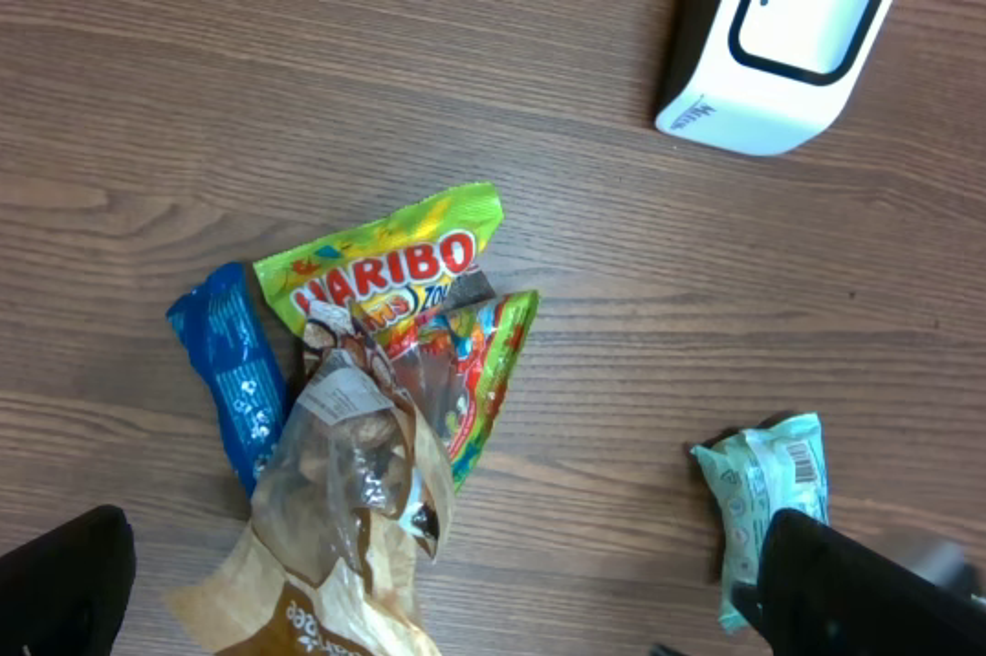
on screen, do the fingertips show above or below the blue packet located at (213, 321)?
Below.
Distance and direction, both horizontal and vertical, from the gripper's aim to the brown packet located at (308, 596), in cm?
6 cm left, 16 cm down.
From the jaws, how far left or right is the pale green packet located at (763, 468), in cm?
20 cm right.
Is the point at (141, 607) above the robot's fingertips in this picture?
No.
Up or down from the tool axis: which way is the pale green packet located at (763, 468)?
Down.
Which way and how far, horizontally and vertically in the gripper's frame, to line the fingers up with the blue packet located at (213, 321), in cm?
11 cm left, 6 cm down.
